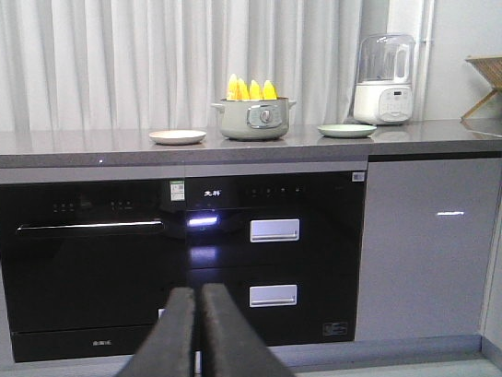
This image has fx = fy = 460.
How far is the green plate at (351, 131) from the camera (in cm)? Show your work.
Actual size ≈ 17.9 cm
Opposite edges: (319, 131), (374, 131)
Apparent size = 374 - 319 = 55 px
Distance from the camera = focal length * actual size / apparent size = 460 * 17.9 / 55 = 149.7 cm
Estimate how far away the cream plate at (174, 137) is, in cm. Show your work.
Actual size ≈ 18.1 cm
Opposite edges: (149, 137), (204, 137)
Apparent size = 204 - 149 = 55 px
Distance from the camera = focal length * actual size / apparent size = 460 * 18.1 / 55 = 151.4 cm
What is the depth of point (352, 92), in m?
2.014
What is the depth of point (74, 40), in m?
1.907
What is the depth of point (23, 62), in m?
1.900
